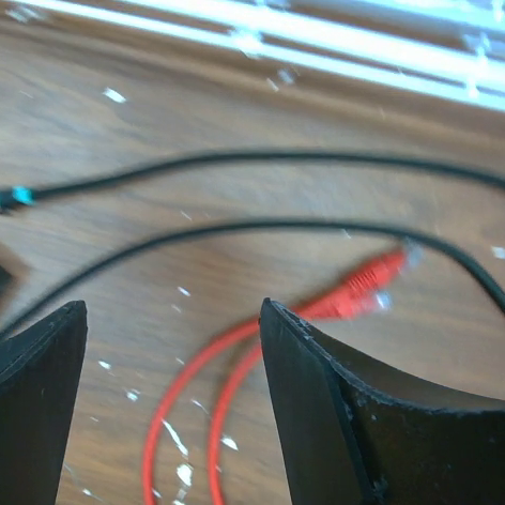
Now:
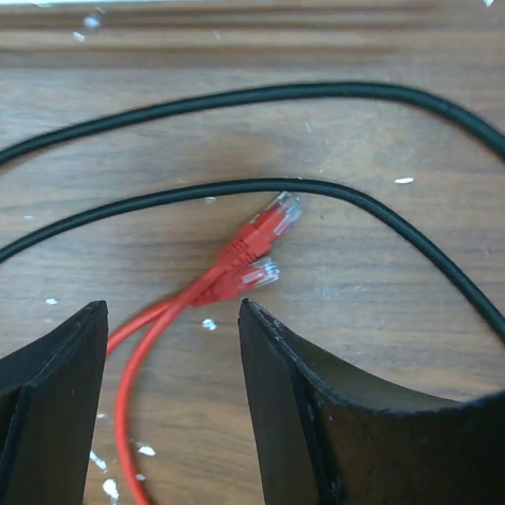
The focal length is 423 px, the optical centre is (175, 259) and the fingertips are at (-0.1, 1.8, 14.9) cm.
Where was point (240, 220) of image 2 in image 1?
[369, 257]
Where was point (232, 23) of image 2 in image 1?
[394, 106]
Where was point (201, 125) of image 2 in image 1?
[354, 176]
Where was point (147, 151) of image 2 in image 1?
[304, 186]
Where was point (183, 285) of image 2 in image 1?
[308, 300]
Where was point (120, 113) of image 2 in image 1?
[291, 152]
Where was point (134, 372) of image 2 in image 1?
[245, 369]
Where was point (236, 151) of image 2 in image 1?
[377, 201]
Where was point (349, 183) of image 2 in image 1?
[458, 245]
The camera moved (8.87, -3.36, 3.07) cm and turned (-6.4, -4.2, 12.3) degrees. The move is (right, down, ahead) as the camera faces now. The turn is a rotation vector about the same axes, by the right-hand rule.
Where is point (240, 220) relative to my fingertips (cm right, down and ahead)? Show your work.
Match in image 1: (369, 257)
Lens distortion: small
With the camera's turn undone = (369, 257) rotated by (6.4, 4.2, -12.3) degrees = (400, 162)
Disparity in x = 400 - 240 = 160 px
Pixels from centre = 400 - 175 = 225 px
Depth = (focal length * move right - pixels from centre * move ahead) / disparity = (423 * 8.87 - 225 * 3.07) / 160 = (3752.01 - 690.75) / 160 = 3061.26 / 160 = 19.1 cm
Right of the camera = (x - centre x) * depth / focal length = (240 - 175) * 19.1 / 423 = 2.9 cm
Down from the camera = (y - centre y) * depth / focal length = (220 - 259) * 19.1 / 423 = -1.8 cm
From the fingertips = (right, down, depth) - fingertips = (2.9, -1.8, 19.1) - (-0.1, 1.8, 14.9) = (3.0, -3.6, 4.2) cm
Is that point where the fingertips would close? no
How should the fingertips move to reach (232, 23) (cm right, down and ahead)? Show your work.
Match in image 1: (394, 106)
Lens distortion: small
With the camera's turn undone = (394, 106) rotated by (6.4, 4.2, -12.3) degrees = (401, -9)
Disparity in x = 401 - 232 = 169 px
Pixels from centre = 401 - 175 = 226 px
Depth = (focal length * move right - pixels from centre * move ahead) / disparity = (423 * 8.87 - 226 * 3.07) / 169 = (3752.01 - 693.82) / 169 = 3058.19 / 169 = 18.1 cm
Right of the camera = (x - centre x) * depth / focal length = (232 - 175) * 18.1 / 423 = 2.4 cm
Down from the camera = (y - centre y) * depth / focal length = (23 - 259) * 18.1 / 423 = -10.1 cm
From the fingertips = (right, down, depth) - fingertips = (2.4, -10.1, 18.1) - (-0.1, 1.8, 14.9) = (2.5, -11.9, 3.2) cm
Is that point where the fingertips would close? no
